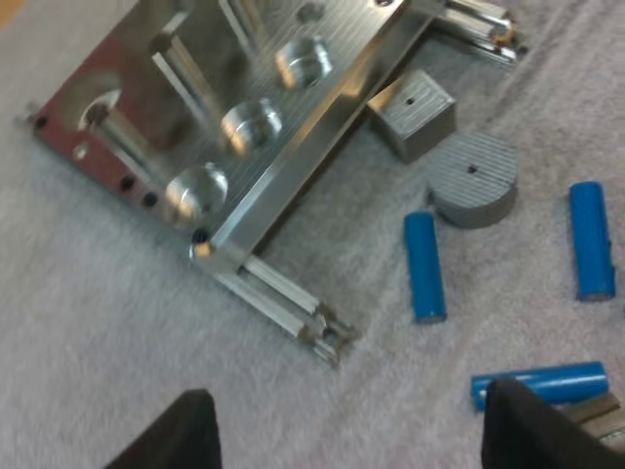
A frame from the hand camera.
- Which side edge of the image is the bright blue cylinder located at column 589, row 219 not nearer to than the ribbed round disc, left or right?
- Left
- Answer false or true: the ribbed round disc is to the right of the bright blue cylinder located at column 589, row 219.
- False
